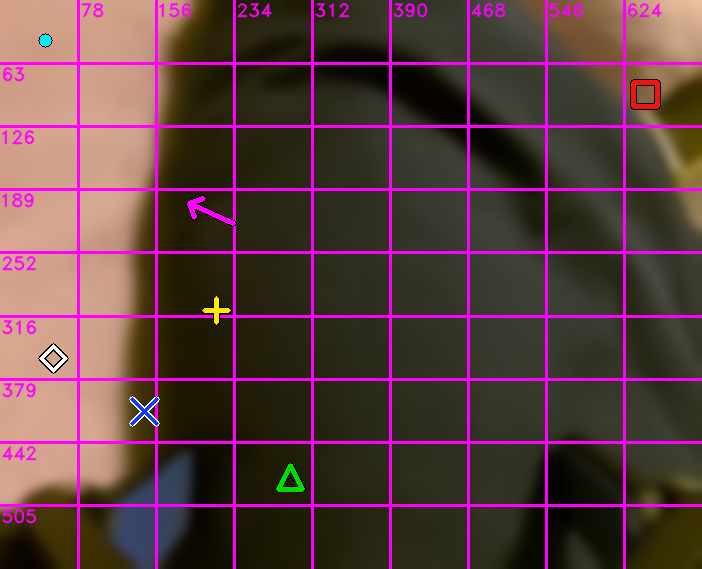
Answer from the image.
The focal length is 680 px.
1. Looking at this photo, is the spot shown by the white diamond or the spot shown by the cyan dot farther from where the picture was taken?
It would be the spot shown by the cyan dot.
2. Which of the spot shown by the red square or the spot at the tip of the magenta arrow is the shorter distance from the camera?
The spot at the tip of the magenta arrow is nearer the lens.
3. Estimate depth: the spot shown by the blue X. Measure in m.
Depth: 0.181 metres.
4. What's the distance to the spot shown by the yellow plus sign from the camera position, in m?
Maybe 0.168 metres.
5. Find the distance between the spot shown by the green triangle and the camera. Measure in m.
Around 0.135 metres.
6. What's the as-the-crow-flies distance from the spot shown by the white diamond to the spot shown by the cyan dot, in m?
Approximately 0.118 metres.
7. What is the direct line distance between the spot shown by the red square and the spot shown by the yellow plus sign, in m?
That's roughly 0.607 metres.
